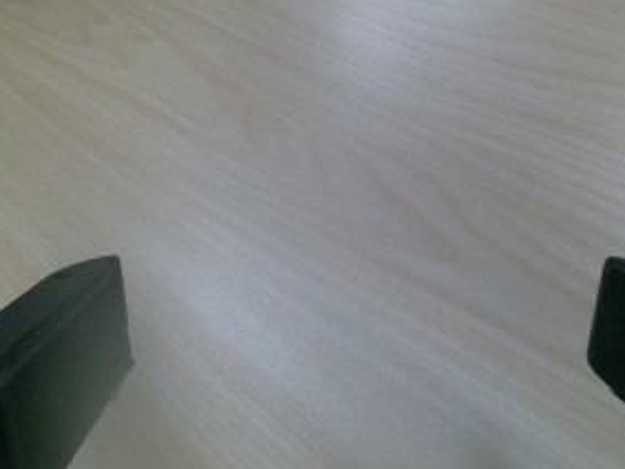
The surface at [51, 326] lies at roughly seven centimetres from the camera.
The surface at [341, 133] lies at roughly twenty-one centimetres from the camera.
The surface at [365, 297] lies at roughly sixteen centimetres from the camera.
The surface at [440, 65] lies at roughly twenty-three centimetres from the camera.
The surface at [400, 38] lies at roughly twenty-four centimetres from the camera.
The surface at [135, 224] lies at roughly nineteen centimetres from the camera.
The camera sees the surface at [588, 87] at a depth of twenty-one centimetres.
